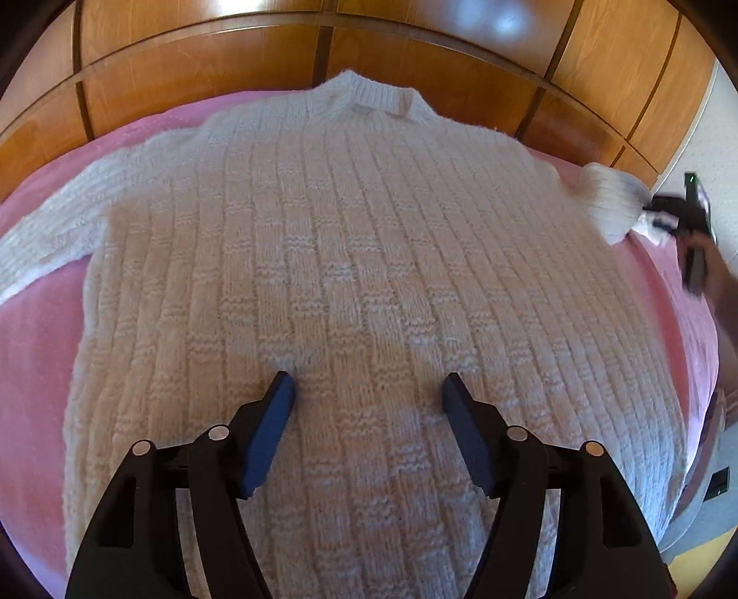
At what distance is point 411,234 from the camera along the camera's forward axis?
15.1cm

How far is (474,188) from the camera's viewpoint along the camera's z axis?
194 millimetres

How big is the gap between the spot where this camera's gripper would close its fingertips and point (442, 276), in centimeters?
6.2

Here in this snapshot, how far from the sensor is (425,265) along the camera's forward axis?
142 millimetres

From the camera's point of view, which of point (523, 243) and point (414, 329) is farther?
point (523, 243)

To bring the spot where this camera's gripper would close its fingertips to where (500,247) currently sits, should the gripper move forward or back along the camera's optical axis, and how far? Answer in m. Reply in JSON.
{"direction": "forward", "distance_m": 0.032}

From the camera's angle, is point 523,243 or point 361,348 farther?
point 523,243

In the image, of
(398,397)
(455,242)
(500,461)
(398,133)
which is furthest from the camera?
(398,133)

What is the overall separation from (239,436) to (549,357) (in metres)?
0.143

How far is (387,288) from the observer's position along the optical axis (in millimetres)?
131

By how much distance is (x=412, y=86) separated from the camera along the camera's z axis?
327 millimetres

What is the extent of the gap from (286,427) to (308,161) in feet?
0.530

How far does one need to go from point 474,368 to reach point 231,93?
436mm

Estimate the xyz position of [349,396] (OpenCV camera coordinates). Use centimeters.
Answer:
(-0.8, 3.4, 10.4)

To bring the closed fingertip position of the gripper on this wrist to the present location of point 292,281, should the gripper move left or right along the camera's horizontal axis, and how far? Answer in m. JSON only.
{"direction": "left", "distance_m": 0.035}

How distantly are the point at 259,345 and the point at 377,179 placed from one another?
128mm

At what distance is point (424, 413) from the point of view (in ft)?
0.343

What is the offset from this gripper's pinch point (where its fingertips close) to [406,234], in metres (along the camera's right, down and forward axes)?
(0.020, -0.074, 0.020)

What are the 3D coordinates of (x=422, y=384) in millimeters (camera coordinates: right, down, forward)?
(21, 32, 111)

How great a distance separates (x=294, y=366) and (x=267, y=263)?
0.052m

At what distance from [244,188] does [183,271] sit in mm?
65

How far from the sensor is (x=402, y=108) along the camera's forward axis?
0.246 meters

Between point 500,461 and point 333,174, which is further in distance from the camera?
point 333,174

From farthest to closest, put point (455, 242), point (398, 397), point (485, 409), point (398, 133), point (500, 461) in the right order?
point (398, 133) → point (455, 242) → point (398, 397) → point (485, 409) → point (500, 461)

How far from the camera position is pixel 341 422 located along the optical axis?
3.85 inches

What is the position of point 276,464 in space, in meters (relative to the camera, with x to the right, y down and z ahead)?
(-0.033, 0.056, 0.085)

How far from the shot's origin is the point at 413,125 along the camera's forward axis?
9.01 inches
